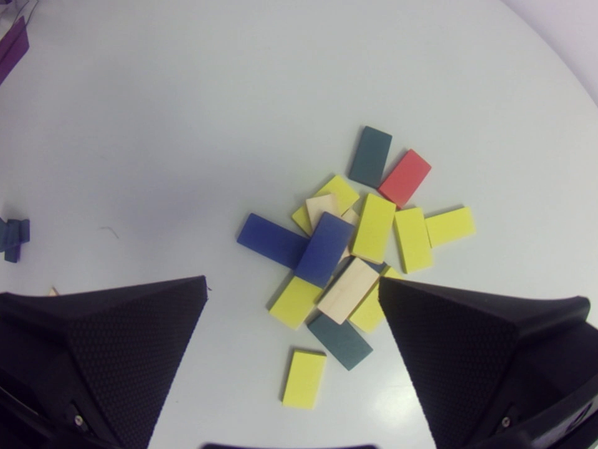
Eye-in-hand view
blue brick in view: 1
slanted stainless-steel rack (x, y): slanted stainless-steel rack not found
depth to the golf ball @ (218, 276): not in this picture
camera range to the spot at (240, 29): 21.0 centimeters
